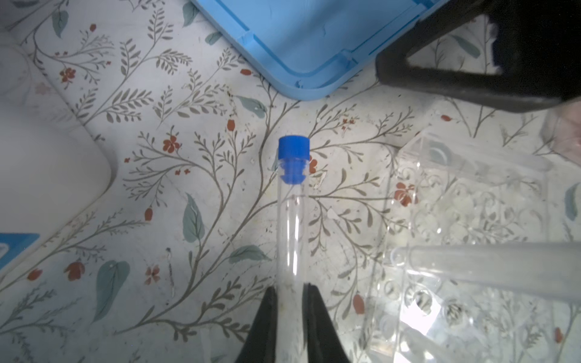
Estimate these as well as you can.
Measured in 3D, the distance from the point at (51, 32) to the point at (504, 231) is 15.9 inches.
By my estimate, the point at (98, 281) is 5.1 inches from the camera.
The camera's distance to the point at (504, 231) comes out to 5.7 inches.
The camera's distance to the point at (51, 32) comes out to 7.3 inches.
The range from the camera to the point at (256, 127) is 6.5 inches.
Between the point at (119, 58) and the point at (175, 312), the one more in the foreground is the point at (175, 312).
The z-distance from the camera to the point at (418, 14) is 7.8 inches.
